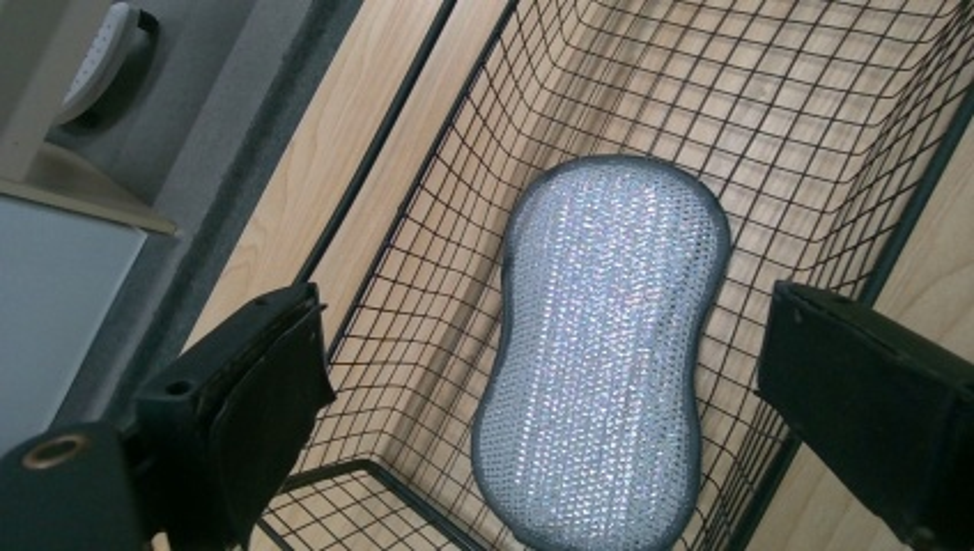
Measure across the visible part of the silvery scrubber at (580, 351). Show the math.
Real size ≈ 8.2 cm
Opposite edges: (502, 341), (694, 367)
Size in the image = √((694 - 502)² + (367 - 341)²) = 194 px
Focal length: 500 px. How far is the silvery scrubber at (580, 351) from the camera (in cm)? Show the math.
Depth = focal length × real size / size in the image = 500 × 8.2 / 194 = 21.1 cm
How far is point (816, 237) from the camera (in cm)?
20.3
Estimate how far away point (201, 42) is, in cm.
132.7
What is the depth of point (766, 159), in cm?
21.6
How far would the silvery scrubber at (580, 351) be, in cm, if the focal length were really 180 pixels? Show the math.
Depth = focal length × real size / size in the image = 180 × 8.2 / 194 = 7.6 cm
